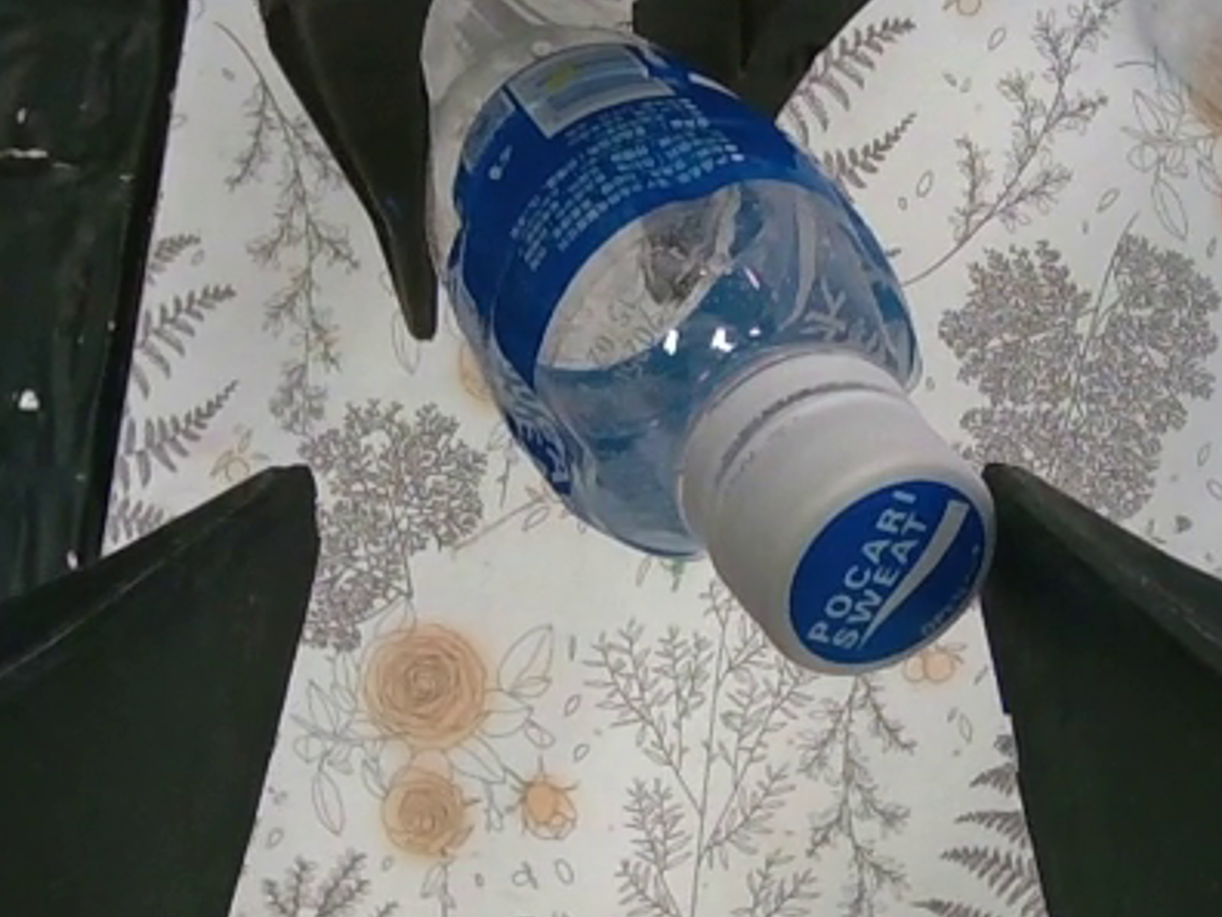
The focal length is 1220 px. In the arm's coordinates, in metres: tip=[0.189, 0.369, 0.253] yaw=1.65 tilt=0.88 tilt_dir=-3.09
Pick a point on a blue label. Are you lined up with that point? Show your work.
Blue label: pixel (887, 575)
Going straight down, the gripper lands at: (639, 487)
Offset right in the picture ≈ 0.027 m
Offset up in the picture ≈ -0.006 m
Picture right, in the arm's axes = (cos(yaw), sin(yaw)) = (cos(1.65), sin(1.65)) = (-0.079, 0.997)
Picture up, in the arm's axes = (-sin(yaw), cos(yaw)) = (-0.997, -0.079)
Move = offset right × picture right + offset up × picture up = 0.027 × (-0.079, 0.997) + (-0.006) × (-0.997, -0.079) = (0.004, 0.027) m
Target = tip + move = (0.189, 0.369) + (0.004, 0.027) = (0.193, 0.396) m
Distance to move = √(0.004² + 0.027²) = 0.027 m
Lined up (within 0.02 m)? 0.027 ≥ 0.02, so no
